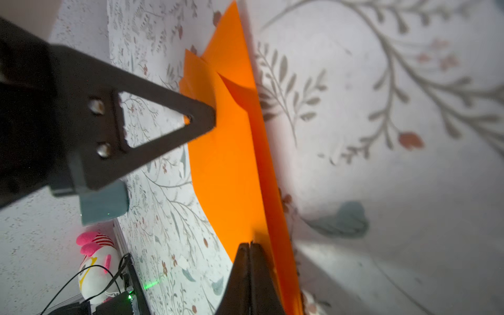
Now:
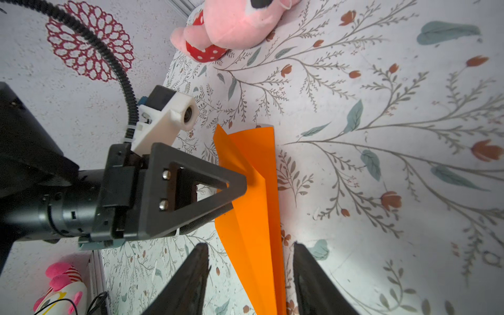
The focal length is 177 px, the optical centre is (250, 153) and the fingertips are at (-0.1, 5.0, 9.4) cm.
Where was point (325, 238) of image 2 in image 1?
[360, 198]
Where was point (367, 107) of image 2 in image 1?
out of view
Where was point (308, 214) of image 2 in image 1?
[320, 156]
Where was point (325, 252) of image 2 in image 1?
[361, 225]
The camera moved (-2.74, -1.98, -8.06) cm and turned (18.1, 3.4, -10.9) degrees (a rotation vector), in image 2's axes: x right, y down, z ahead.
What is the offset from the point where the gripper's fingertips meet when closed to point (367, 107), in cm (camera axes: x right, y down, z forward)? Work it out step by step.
In image 1: out of view, so can't triangulate
Depth ≈ 14.6 cm
Right of the camera ≈ 9.7 cm
Down from the camera ≈ -3.5 cm
From the fingertips = (right, down, depth) - fingertips = (9.7, -3.5, 14.6) - (-0.1, 5.0, 9.4) = (9.8, -8.5, 5.2) cm
Between the fingers? no
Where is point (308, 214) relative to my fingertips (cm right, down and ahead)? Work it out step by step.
In image 1: (320, 156)
Lens distortion: small, but non-square pixels can throw off triangulation
Depth ≈ 15.4 cm
Right of the camera ≈ 5.0 cm
Down from the camera ≈ 5.0 cm
From the fingertips = (right, down, depth) - fingertips = (5.0, 5.0, 15.4) - (-0.1, 5.0, 9.4) = (5.1, 0.0, 6.0) cm
Between the fingers? no
